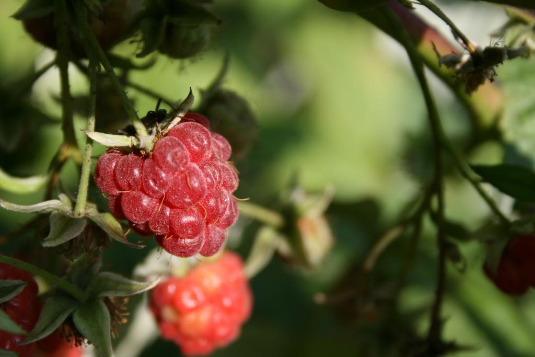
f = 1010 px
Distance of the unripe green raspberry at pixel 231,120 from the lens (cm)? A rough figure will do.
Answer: Roughly 16 centimetres from the viewpoint.
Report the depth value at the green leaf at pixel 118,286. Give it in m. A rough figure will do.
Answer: 0.13 metres from the camera.
